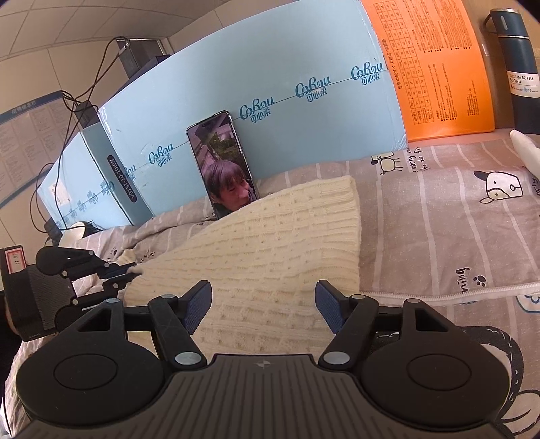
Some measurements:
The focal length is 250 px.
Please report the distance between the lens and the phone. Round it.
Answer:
It's about 36 centimeters away.
